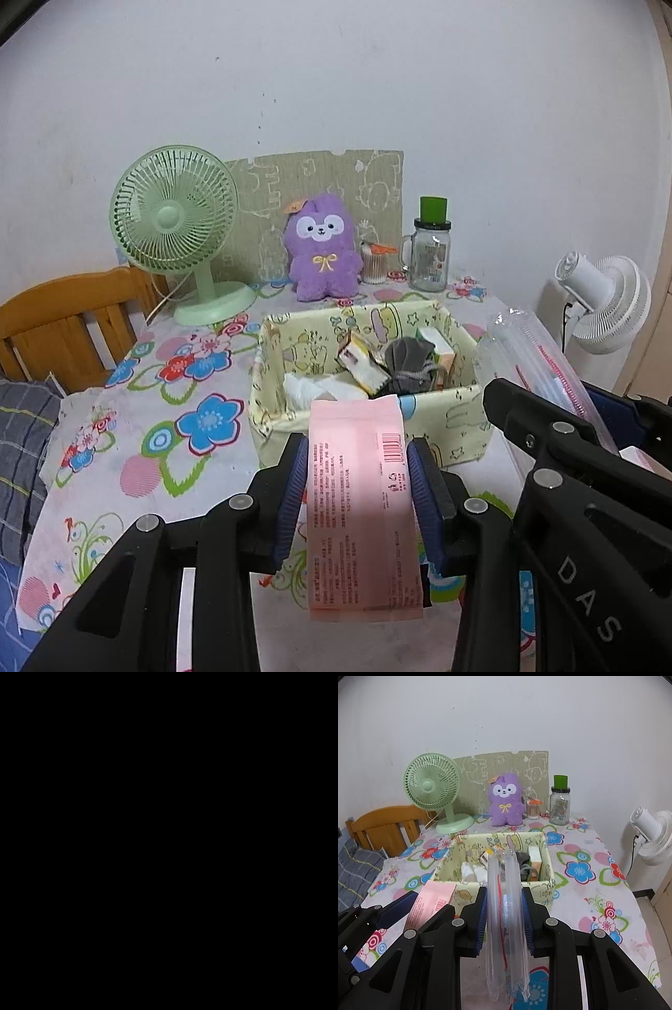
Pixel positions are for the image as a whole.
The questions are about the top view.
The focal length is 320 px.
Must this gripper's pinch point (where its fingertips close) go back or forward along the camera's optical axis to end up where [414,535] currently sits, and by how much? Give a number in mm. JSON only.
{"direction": "back", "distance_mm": 37}

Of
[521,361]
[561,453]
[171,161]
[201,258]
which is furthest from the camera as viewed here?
[201,258]

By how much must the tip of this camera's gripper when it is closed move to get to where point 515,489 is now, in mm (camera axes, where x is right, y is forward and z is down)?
(154, 104, 93)

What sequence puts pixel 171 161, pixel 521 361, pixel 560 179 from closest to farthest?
pixel 521 361, pixel 171 161, pixel 560 179

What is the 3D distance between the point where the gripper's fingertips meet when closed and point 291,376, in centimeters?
18.6

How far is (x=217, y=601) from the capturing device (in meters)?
0.041

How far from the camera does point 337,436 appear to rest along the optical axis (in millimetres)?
120

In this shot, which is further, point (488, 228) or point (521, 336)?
point (488, 228)

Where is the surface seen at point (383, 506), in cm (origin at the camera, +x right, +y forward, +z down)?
(1.6, 9.8, 5.9)

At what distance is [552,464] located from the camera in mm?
64

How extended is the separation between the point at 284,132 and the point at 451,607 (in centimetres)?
76.1

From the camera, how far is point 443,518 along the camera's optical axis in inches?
2.55

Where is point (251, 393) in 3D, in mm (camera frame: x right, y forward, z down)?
(-63, 226, 42)

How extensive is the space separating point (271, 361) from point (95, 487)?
255 mm

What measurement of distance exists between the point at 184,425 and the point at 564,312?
0.840 meters

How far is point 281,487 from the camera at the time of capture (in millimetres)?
82

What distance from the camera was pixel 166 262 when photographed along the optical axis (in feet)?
1.498

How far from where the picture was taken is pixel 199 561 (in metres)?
0.051

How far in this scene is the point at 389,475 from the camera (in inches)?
4.18

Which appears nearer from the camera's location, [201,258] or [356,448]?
[356,448]

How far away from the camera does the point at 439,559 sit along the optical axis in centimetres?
5.9

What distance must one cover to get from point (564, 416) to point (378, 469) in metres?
0.068

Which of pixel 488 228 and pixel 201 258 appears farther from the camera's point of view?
pixel 488 228

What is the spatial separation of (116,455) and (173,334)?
284 mm

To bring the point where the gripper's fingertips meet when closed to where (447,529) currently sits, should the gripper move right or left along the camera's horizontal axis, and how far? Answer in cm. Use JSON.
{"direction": "right", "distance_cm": 1.9}

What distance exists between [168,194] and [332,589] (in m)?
0.498

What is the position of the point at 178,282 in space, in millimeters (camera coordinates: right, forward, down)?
(-380, 693, -135)
